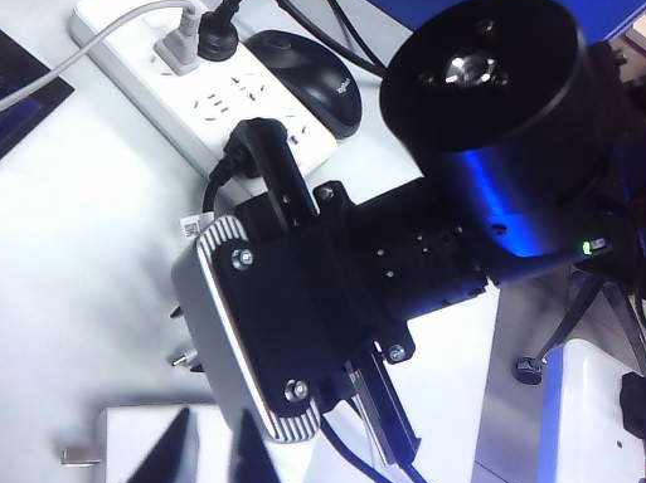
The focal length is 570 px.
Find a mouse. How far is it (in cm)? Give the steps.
Position in the image: (305, 79)
Edges: (270, 30), (359, 120)
Span in pixels = √((359 − 270)² + (120 − 30)²) = 127 px
Real span ≈ 9.8 cm
Distance = focal length × real span / span in pixels = 570 × 9.8 / 127 = 44.0 cm
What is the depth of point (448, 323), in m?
0.454
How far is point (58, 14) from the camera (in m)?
0.398
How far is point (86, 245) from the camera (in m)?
0.321
